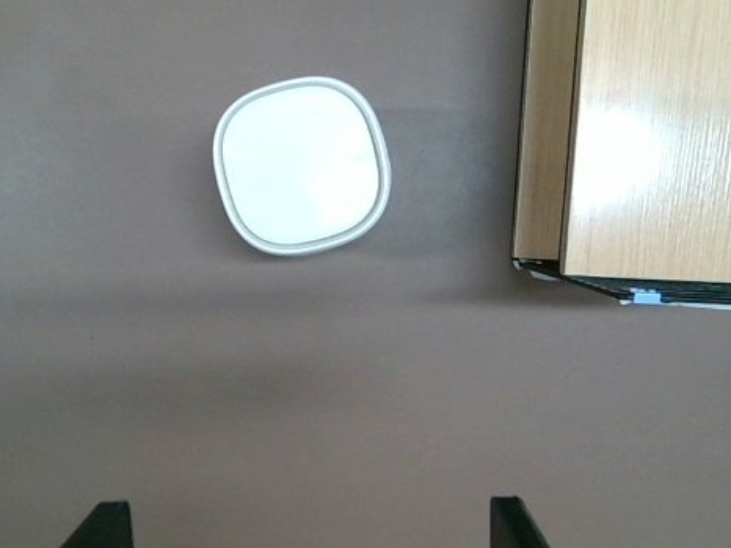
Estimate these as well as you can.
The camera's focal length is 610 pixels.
Query: How far is the trash can from where the picture was taken? Tell me briefly.
Result: 459 millimetres.
Query: Is the gap between the fingertips and the box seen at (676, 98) smaller than 540 millimetres?
Result: yes
Query: Say whether the arm needs to shift left or right to align with the trash can. Tell me briefly.
Result: left
Query: on the wrist cam picture how far up or down is the trash can from where the fingers aim
Tell me briefly.
Result: That's 105 millimetres up, gripper frame.
